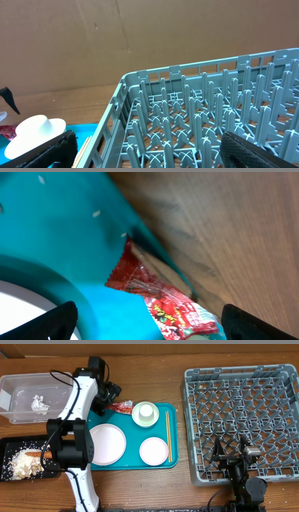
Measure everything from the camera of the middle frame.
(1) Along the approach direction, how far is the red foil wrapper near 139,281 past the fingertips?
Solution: The axial distance from the jaws to the red foil wrapper near 139,281 is 3.1 cm.
